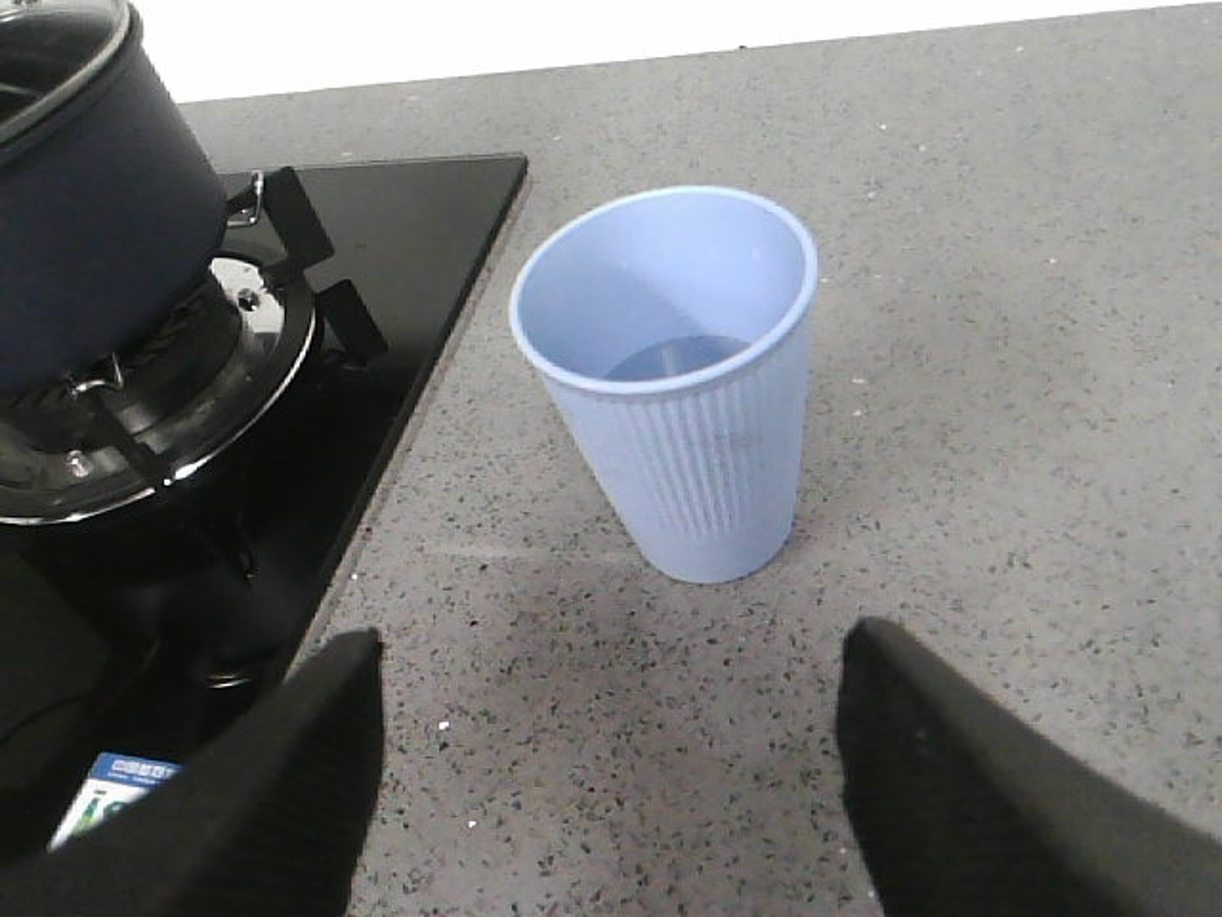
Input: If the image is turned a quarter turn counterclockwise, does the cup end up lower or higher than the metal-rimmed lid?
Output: higher
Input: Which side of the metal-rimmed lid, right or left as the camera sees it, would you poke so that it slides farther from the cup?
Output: right
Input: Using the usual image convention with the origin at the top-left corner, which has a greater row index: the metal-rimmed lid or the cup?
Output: the cup
